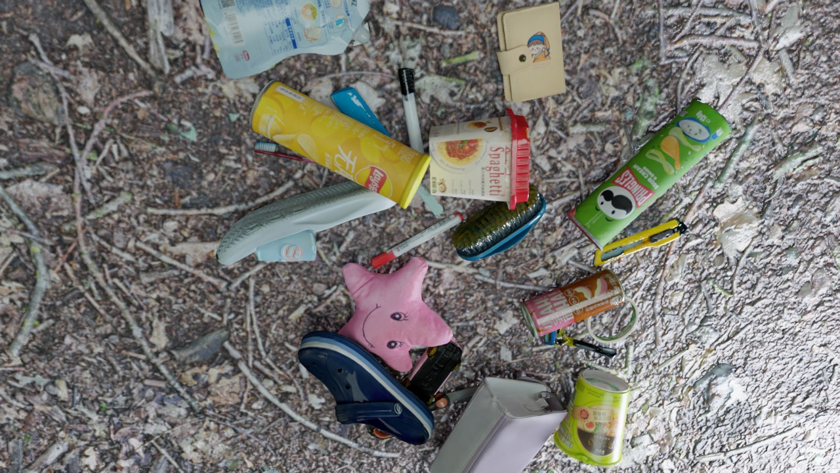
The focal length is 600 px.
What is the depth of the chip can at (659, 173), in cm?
83.8
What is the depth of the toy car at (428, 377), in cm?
92.7
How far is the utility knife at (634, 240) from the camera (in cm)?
90.9
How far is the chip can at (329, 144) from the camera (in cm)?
72.9
